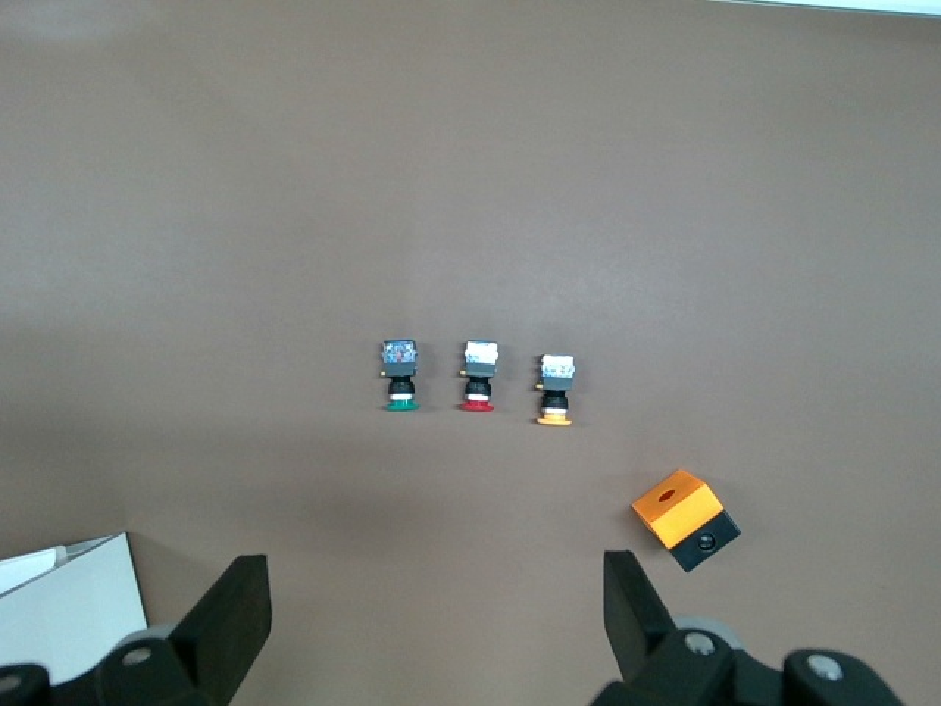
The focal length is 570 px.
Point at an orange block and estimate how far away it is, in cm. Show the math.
Location: (674, 508)
Endpoints: (650, 527), (706, 485)
Apparent size = √((706 - 650)² + (527 - 485)²) = 70 px
Physical size ≈ 7.1 cm
Distance = focal length × physical size / apparent size = 570 × 7.1 / 70 = 57.8 cm
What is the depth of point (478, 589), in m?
0.663
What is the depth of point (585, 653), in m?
0.665
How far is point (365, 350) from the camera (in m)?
0.656
